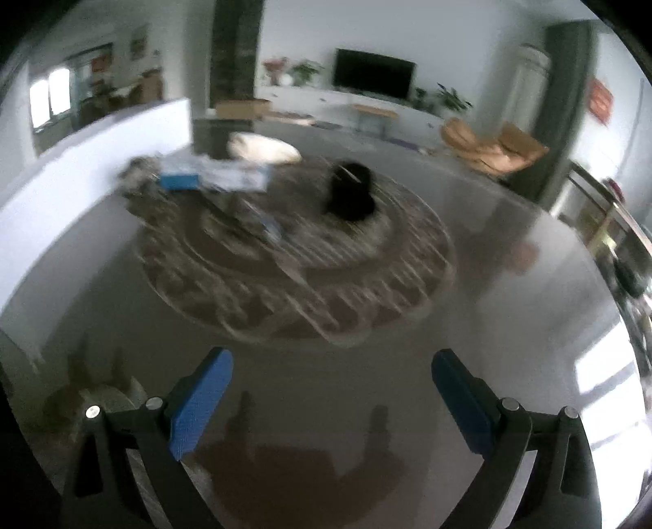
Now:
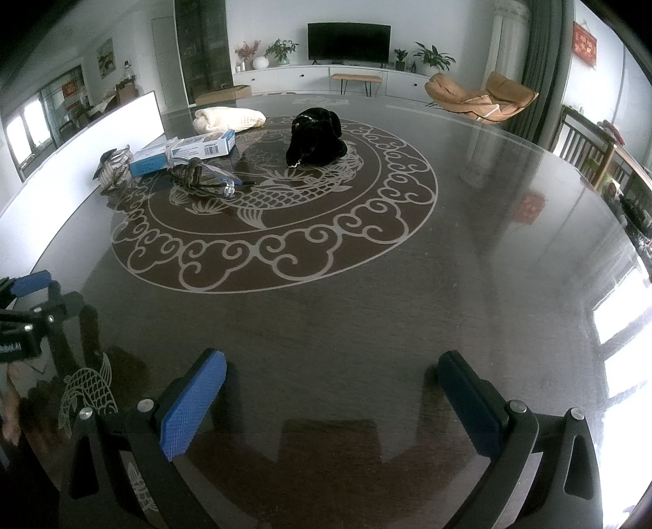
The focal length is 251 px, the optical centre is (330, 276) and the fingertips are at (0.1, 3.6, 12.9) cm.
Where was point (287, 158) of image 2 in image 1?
[321, 209]
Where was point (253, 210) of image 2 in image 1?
[291, 261]
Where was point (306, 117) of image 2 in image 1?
[348, 173]
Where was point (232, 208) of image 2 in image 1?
[271, 255]
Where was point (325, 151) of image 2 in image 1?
[356, 207]
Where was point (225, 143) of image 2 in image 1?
[264, 180]
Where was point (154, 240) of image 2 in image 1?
[188, 270]
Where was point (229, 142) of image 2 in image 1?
[268, 179]
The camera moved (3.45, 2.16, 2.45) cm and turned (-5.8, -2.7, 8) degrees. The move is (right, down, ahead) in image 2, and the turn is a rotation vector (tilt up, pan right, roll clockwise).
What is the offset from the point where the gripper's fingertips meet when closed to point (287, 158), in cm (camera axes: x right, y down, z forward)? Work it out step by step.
Same point in image 1: (321, 209)
Lens distortion: too large to triangulate
Estimated depth ~ 22.6 cm
Right of the camera ~ -4.3 cm
Down from the camera ~ -11.7 cm
Offset = (right, down, depth) - fingertips = (-4.3, -11.7, 22.6) - (0.1, 3.6, 12.9) = (-4.4, -15.3, 9.7) cm
Would the fingertips close on that exact spot? no
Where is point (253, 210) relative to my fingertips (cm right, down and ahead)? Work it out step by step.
Same point in image 1: (291, 261)
Lens distortion: too large to triangulate
Estimated depth ~ 18.6 cm
Right of the camera ~ -6.1 cm
Down from the camera ~ -5.2 cm
Offset = (right, down, depth) - fingertips = (-6.1, -5.2, 18.6) - (0.1, 3.6, 12.9) = (-6.2, -8.8, 5.7) cm
Would the fingertips close on that exact spot? no
